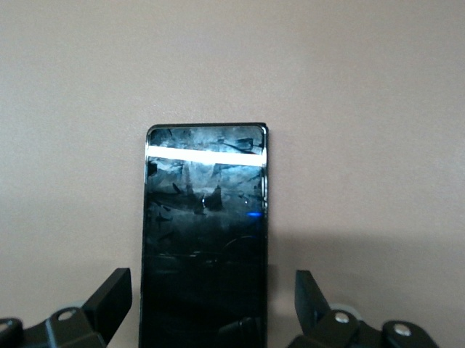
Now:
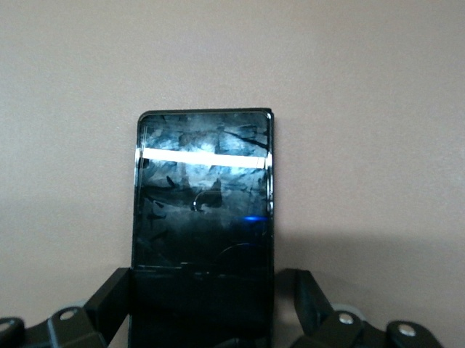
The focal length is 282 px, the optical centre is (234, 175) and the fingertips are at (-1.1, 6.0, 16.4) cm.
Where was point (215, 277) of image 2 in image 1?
[216, 273]
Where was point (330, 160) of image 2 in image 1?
[319, 169]
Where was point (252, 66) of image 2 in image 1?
[249, 83]
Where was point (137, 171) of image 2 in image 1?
[146, 179]
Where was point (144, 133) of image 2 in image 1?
[153, 144]
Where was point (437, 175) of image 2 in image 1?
[421, 182]
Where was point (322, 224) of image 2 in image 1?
[312, 226]
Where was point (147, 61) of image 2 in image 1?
[151, 68]
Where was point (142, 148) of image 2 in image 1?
[150, 158]
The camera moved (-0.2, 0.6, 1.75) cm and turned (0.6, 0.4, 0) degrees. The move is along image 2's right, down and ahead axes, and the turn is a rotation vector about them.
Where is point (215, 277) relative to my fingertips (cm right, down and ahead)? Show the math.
Match in image 1: (216, 273)
Lens distortion: small
Without the rotation = (216, 273) rotated by (-0.6, -0.4, 0) degrees = (214, 276)
Shift in x = 214 - 215 = -1 px, too small to triangulate
Depth: about 13.6 cm
Right of the camera = (x - centre x) * depth / focal length = (215 - 234) * 13.6 / 282 = -0.9 cm
Down from the camera = (y - centre y) * depth / focal length = (277 - 175) * 13.6 / 282 = 4.9 cm
Offset = (right, down, depth) - fingertips = (-0.9, 4.9, 13.6) - (-1.1, 6.0, 16.4) = (0.2, -1.1, -2.8) cm
Is that point where the fingertips would close? maybe
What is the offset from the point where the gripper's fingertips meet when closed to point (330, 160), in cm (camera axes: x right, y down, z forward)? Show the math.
Match in image 1: (319, 169)
Lens distortion: small
Without the rotation = (319, 169) rotated by (-0.6, -0.4, 0) degrees = (317, 172)
Shift in x = 317 - 330 = -13 px
Pixels from centre = 317 - 234 = 83 px
Depth = (focal length * move right - pixels from centre * move ahead) / shift = (282 * (-0.2) - 83 * 1.75) / (-13) = (-56.4 - 145.25) / (-13) = -201.65 / (-13) = 15.5 cm
Right of the camera = (x - centre x) * depth / focal length = (330 - 234) * 15.5 / 282 = 5.3 cm
Down from the camera = (y - centre y) * depth / focal length = (160 - 175) * 15.5 / 282 = -0.8 cm
Offset = (right, down, depth) - fingertips = (5.3, -0.8, 15.5) - (-1.1, 6.0, 16.4) = (6.4, -6.8, -0.9) cm
Is that point where the fingertips would close? no
